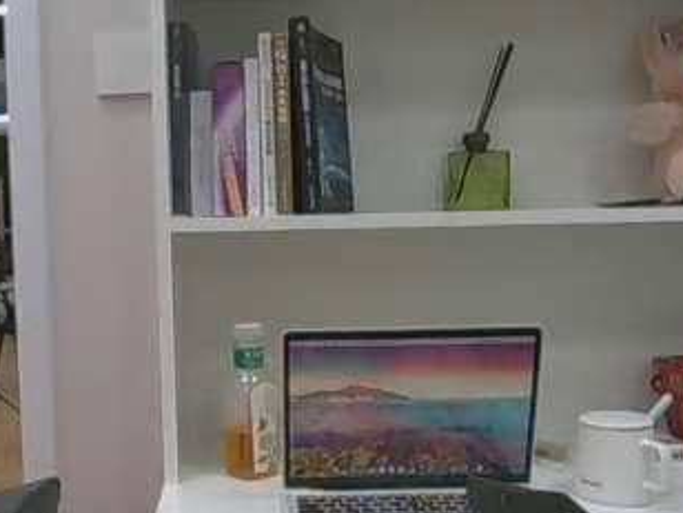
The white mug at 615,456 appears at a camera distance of 104 centimeters.
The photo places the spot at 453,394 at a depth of 104 centimeters.
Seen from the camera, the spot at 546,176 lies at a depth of 138 centimeters.
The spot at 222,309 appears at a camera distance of 133 centimeters.
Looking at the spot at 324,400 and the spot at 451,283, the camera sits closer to the spot at 324,400.
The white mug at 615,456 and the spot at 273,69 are 62 centimeters apart.
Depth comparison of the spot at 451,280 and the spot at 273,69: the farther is the spot at 451,280.
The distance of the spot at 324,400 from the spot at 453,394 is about 15 centimeters.
